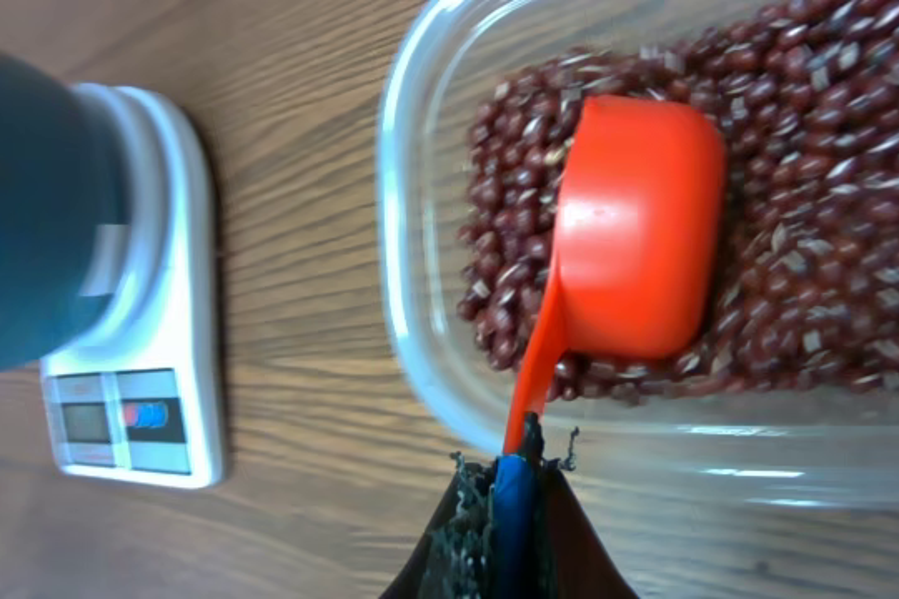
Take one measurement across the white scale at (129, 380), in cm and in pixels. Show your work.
Real size ≈ 20.9 cm
Edge pixels: (116, 89), (136, 481)
Size in pixels = sqrt((136 - 116)^2 + (481 - 89)^2) = 393 px
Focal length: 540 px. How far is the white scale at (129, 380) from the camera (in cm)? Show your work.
Depth = focal length * real size / size in pixels = 540 * 20.9 / 393 = 28.7 cm
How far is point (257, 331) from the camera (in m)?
0.270
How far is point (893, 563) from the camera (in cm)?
14.1
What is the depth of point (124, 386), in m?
0.291
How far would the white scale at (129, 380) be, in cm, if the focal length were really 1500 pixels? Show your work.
Depth = focal length * real size / size in pixels = 1500 * 20.9 / 393 = 79.8 cm
